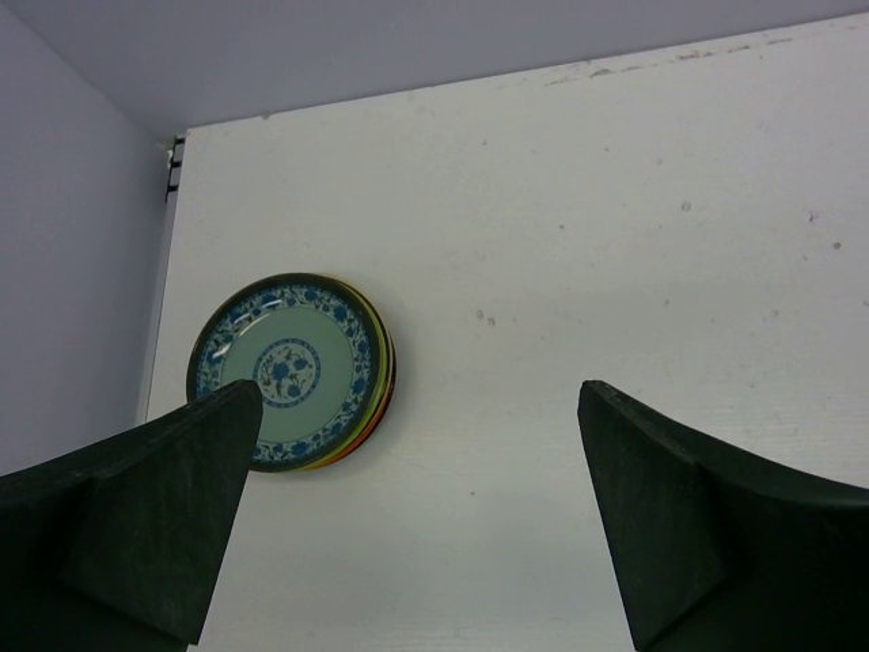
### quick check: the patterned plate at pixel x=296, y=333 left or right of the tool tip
Left.

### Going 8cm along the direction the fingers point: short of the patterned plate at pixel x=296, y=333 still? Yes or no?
Yes.

